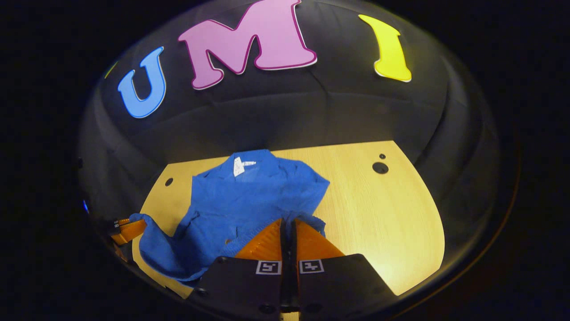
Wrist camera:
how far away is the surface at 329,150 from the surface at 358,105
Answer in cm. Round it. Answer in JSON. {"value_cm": 21}
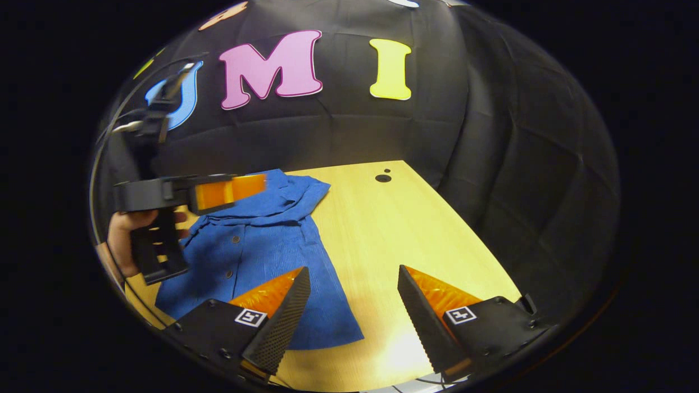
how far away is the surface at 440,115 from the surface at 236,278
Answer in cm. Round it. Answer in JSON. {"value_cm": 89}
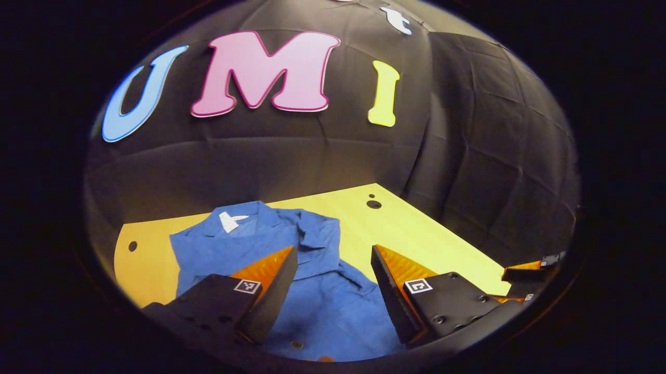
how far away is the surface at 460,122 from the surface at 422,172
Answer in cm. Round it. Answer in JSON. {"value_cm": 37}
